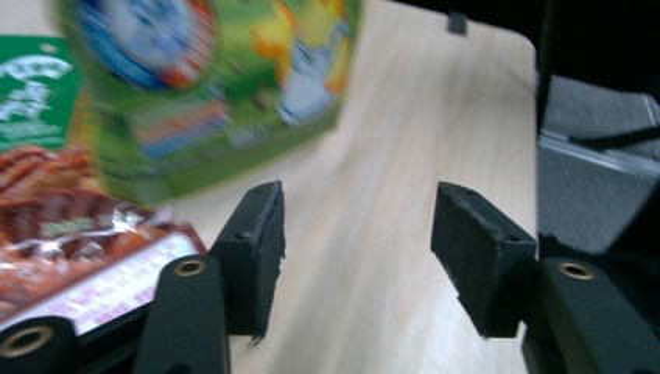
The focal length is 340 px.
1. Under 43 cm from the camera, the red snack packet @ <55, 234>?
Yep.
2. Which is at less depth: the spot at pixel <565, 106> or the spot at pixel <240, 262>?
The spot at pixel <240, 262>.
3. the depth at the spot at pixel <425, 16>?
37.8 cm.
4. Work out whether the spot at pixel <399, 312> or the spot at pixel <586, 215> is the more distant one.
The spot at pixel <586, 215>.
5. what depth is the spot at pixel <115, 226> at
18.5 cm.
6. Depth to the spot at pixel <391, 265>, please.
19.0 cm.
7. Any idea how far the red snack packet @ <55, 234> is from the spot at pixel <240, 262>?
16.4 cm.
